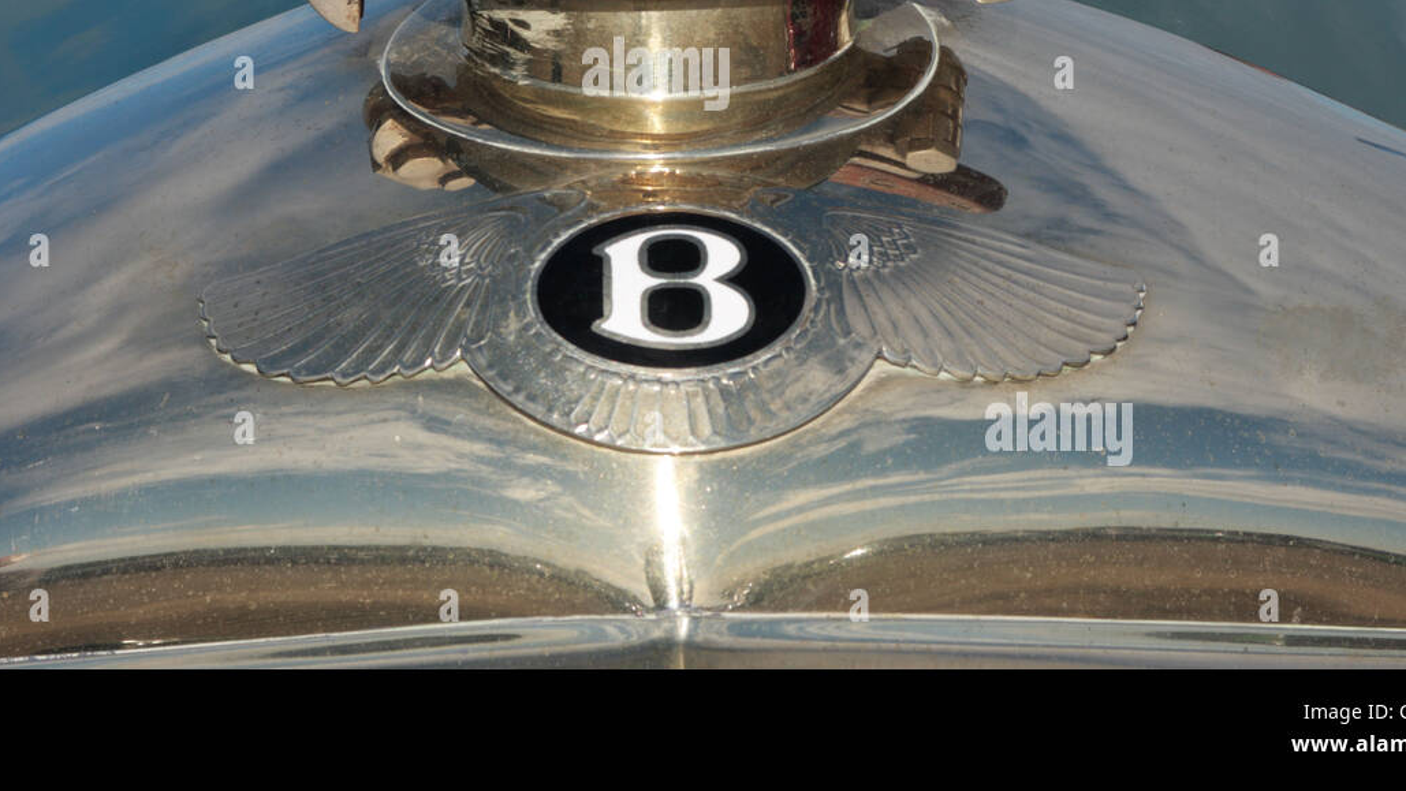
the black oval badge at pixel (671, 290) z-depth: 440 millimeters
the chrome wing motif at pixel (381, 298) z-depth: 448 millimeters
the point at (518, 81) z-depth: 475 millimeters
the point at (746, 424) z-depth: 427 millimeters
